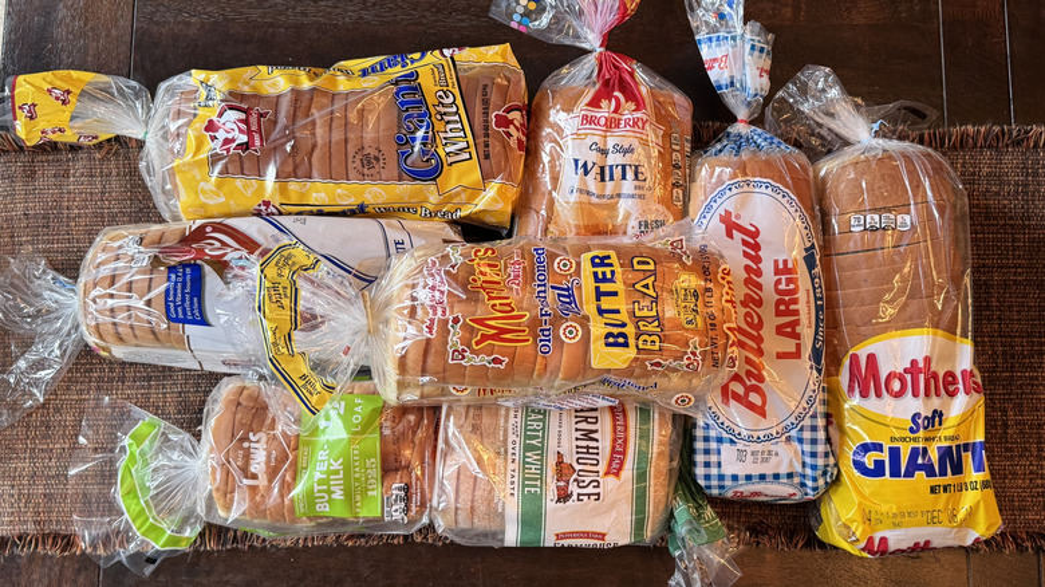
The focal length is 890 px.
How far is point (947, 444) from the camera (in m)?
0.697
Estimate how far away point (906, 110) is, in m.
0.842
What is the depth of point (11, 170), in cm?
83.4
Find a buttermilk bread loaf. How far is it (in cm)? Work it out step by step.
Pixel: (276, 464)
Edge pixels: (204, 448), (429, 475)
Size in the image = √((429 − 204)² + (475 − 448)²) = 227 px
True size ≈ 18.0 cm
Depth = focal length × true size / size in the image = 890 × 18.0 / 227 = 70.6 cm
